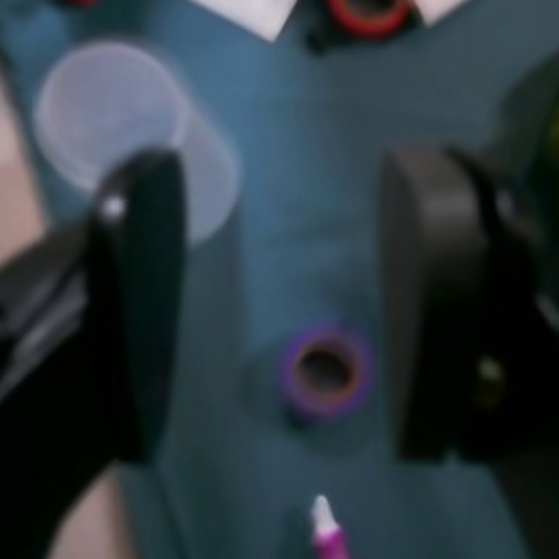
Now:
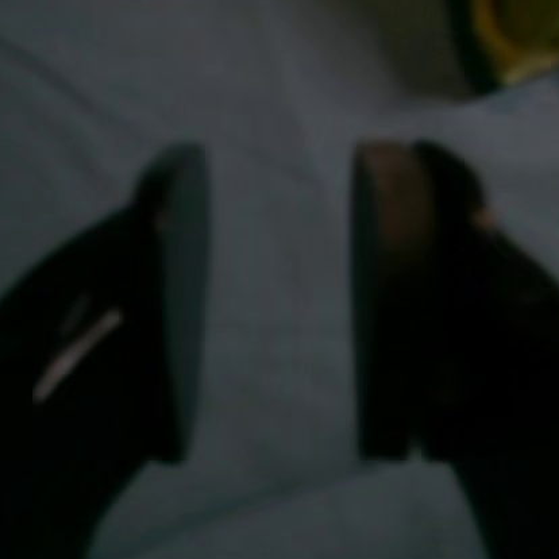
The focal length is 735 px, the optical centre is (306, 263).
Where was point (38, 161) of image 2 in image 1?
hidden
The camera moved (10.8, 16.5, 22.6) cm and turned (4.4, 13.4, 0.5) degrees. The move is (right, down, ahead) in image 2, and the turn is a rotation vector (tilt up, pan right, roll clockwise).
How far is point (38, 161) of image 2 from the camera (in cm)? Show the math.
Match in image 1: hidden, so can't triangulate
Depth by eye ≈ 20.2 cm
